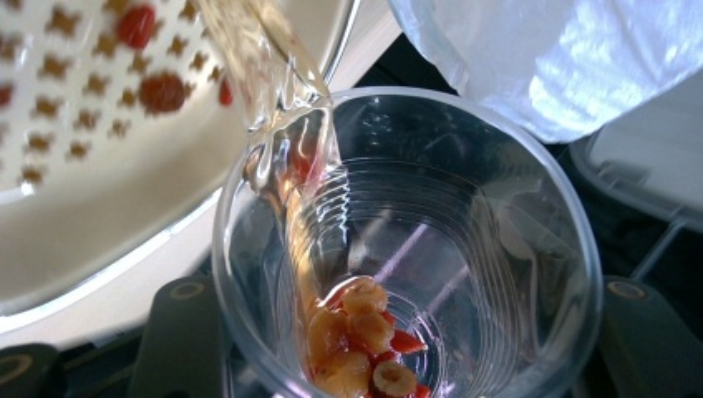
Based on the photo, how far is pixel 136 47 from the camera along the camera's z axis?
0.706 feet

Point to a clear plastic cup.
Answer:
(463, 247)

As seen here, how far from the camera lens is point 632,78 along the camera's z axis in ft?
0.543

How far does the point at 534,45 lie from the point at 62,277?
0.388 metres

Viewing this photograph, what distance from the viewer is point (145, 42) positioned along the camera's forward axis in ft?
0.716

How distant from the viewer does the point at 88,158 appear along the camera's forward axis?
0.242 metres

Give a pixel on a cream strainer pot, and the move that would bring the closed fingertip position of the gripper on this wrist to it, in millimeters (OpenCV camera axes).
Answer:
[100,189], offset (-199, -13, 159)

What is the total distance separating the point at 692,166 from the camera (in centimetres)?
26.7

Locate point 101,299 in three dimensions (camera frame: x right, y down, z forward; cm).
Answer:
(-26.7, 10.8, 38.4)

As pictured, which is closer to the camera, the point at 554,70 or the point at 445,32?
the point at 554,70

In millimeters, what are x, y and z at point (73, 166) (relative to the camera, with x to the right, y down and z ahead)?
(-184, -21, 237)

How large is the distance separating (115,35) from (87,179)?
0.111 m

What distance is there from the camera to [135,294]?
438 millimetres

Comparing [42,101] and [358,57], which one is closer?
[42,101]

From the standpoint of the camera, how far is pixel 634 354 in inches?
2.12

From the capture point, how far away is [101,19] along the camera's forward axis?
0.189 meters

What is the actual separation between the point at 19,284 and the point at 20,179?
0.358ft

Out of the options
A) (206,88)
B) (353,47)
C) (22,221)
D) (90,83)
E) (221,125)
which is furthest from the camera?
(353,47)
